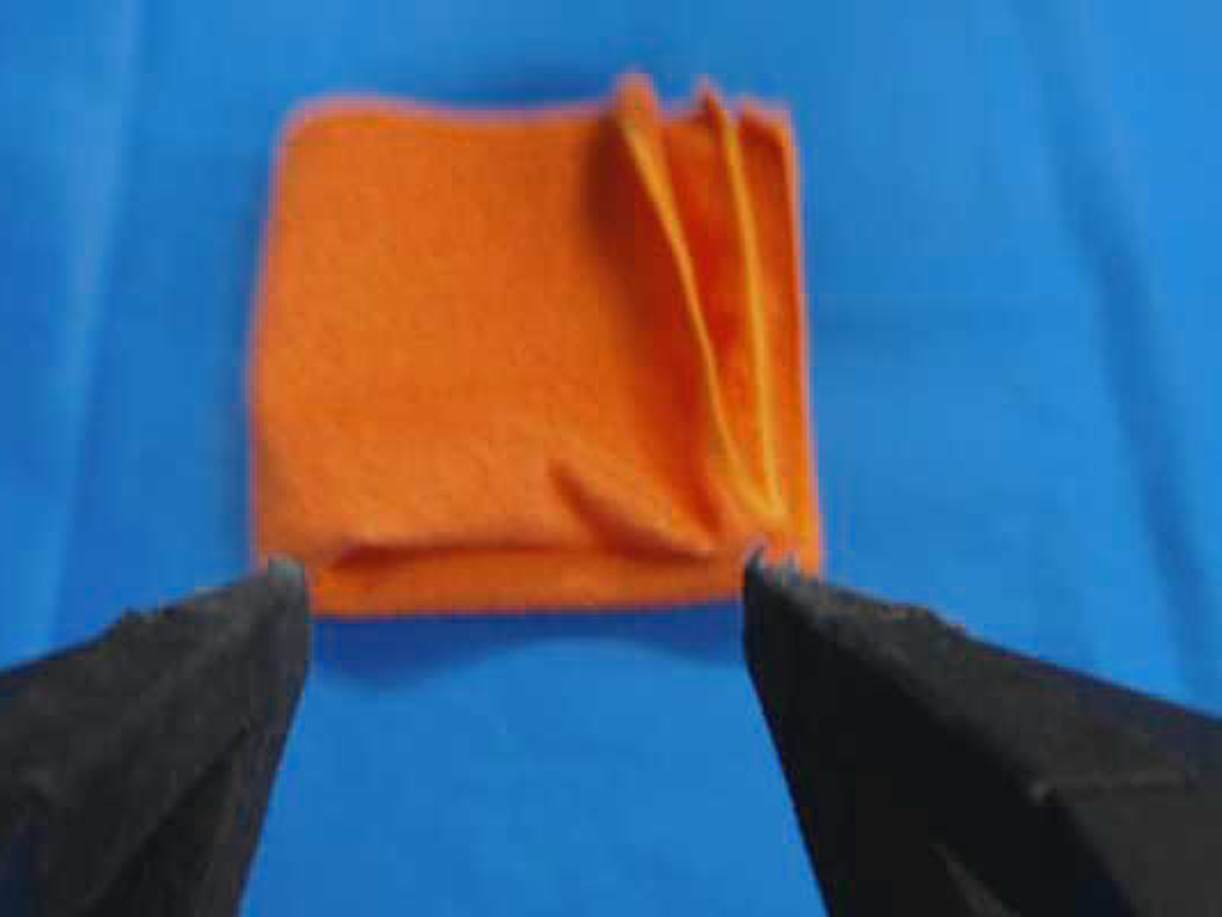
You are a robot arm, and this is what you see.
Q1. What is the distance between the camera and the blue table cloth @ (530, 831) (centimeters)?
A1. Estimated at 34.2 centimeters.

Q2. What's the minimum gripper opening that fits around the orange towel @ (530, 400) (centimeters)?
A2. Close to 14.7 centimeters.

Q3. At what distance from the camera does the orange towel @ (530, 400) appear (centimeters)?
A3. It's about 38.9 centimeters away.

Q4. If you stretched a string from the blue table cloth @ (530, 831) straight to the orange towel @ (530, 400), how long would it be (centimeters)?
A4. It's about 11.6 centimeters.

